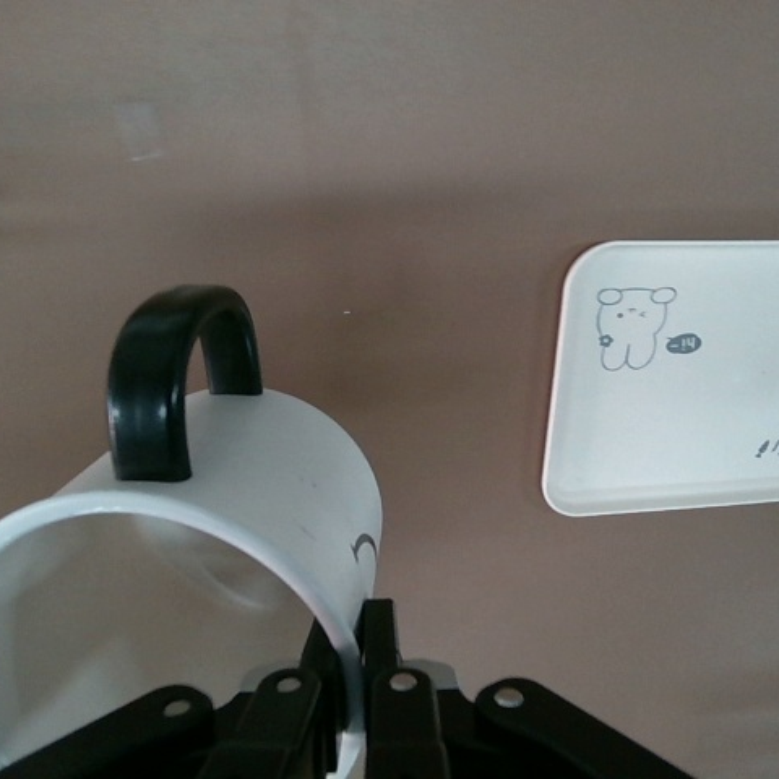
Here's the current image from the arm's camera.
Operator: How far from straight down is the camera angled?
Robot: 24 deg
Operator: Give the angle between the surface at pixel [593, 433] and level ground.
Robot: 1 deg
